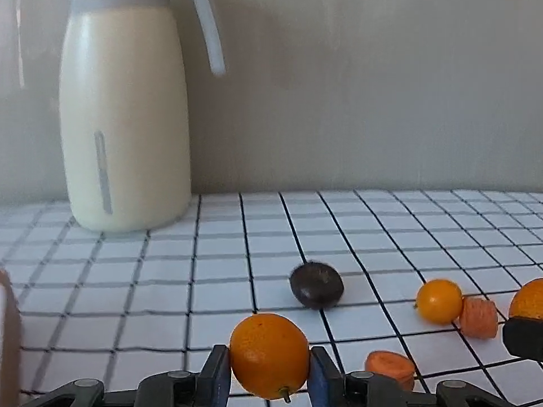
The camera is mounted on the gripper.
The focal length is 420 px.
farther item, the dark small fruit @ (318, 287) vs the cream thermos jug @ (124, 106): The cream thermos jug.
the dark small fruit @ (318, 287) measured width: 36 millimetres.
